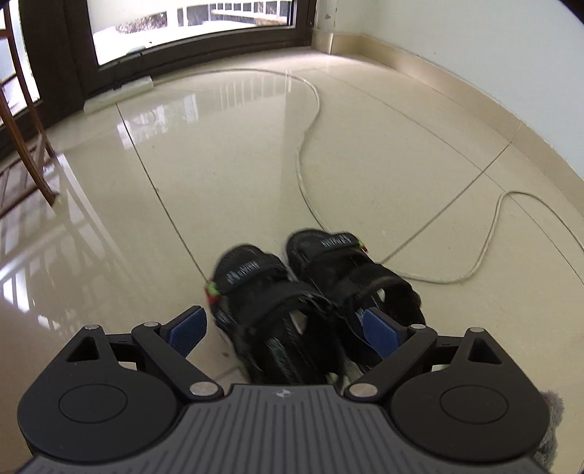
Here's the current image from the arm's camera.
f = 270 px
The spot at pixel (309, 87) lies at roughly 0.626 m from the camera.
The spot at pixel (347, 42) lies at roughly 0.881 m from the camera.
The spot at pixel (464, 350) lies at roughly 0.067 m from the camera.
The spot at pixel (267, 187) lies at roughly 0.372 m from the camera.
